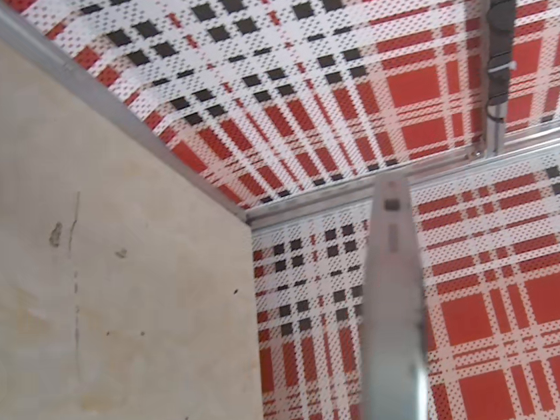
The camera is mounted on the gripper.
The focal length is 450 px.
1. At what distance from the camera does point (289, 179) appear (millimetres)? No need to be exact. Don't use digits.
eight hundred three millimetres
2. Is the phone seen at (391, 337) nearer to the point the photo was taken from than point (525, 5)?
yes
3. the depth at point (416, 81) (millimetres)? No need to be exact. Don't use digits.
six hundred one millimetres
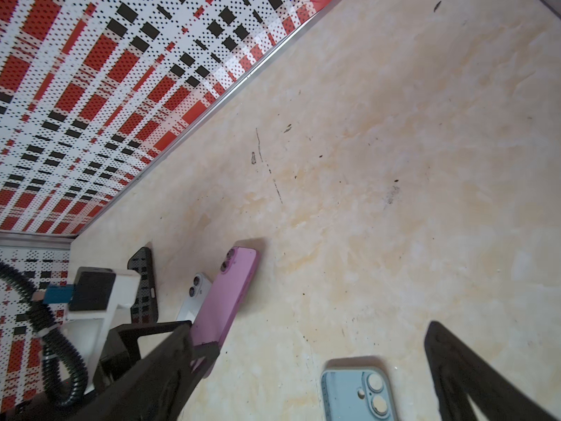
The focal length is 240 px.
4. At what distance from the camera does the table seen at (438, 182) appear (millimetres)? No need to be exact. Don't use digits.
two hundred twenty-eight millimetres
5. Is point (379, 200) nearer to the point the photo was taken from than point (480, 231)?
no
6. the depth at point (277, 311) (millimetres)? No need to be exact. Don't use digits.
three hundred seventeen millimetres
